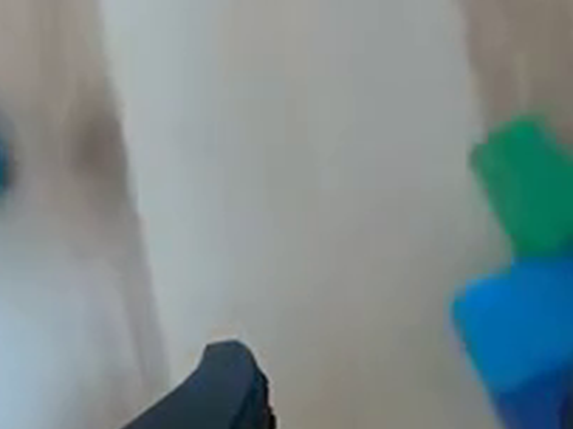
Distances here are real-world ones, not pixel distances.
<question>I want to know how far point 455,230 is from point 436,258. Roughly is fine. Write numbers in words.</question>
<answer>Nine millimetres.</answer>
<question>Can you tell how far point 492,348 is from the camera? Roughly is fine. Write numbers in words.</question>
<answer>Two hundred six millimetres.</answer>
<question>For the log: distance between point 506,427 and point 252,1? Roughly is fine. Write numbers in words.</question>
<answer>One hundred twenty millimetres.</answer>
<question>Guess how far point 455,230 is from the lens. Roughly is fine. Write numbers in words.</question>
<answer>Two hundred twenty-three millimetres.</answer>
